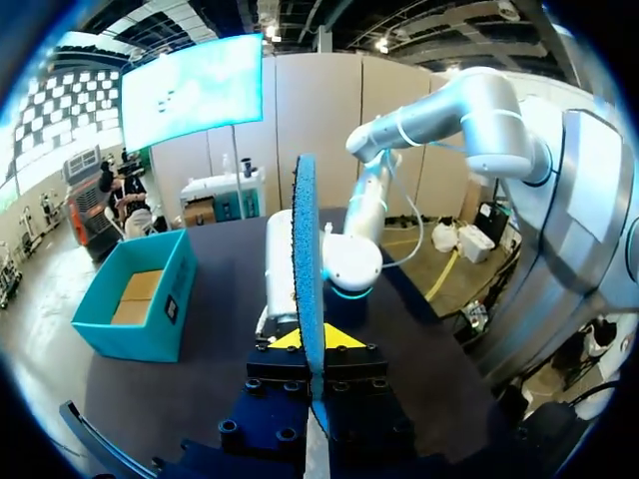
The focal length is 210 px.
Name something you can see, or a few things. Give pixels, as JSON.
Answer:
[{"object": "insole", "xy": [306, 248]}]

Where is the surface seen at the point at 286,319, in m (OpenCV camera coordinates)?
(-0.048, 0.114, 0.304)

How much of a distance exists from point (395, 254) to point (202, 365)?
76.41 inches

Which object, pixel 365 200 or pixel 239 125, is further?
pixel 239 125

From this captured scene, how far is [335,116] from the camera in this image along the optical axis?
172.7cm

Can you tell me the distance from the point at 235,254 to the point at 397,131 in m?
0.619

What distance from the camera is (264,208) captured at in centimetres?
180.8

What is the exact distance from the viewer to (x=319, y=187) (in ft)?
7.046

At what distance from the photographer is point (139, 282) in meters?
0.525

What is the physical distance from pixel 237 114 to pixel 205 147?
0.939m

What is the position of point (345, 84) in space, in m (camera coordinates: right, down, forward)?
(0.260, -1.483, 1.532)

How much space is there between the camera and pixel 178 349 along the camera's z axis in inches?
14.22

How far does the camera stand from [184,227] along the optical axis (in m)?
1.624

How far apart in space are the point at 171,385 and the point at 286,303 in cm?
33.8

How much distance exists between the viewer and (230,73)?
89.3 centimetres

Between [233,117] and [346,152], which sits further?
[346,152]

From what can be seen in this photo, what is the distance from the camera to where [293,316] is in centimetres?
30.1

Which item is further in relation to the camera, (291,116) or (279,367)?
(291,116)
